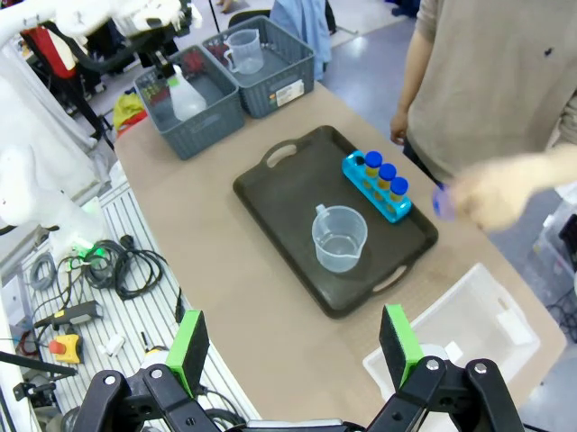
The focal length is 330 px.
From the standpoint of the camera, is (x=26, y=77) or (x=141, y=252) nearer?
(x=141, y=252)

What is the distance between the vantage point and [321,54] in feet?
6.101

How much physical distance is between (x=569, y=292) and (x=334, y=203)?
1.614 meters

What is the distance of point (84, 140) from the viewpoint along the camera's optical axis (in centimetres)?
201.2

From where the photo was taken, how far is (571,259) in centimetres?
118.6

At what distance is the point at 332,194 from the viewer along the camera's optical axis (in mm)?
720

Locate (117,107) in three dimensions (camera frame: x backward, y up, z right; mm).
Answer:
(-1911, 776, -1158)

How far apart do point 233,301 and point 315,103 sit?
561 mm

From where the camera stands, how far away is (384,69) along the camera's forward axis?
219.0cm

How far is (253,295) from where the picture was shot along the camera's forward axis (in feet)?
2.121

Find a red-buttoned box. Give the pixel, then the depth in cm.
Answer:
(55, 346), 67.8 cm

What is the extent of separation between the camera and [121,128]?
1834 mm

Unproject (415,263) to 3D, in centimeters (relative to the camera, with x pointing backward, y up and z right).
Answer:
(-60.3, -8.0, 24.5)

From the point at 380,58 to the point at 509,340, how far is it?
2.318m

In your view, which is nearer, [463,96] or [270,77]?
[463,96]

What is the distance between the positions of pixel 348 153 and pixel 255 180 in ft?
0.751

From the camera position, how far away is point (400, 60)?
222.9cm

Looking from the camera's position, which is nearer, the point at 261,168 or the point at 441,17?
the point at 441,17
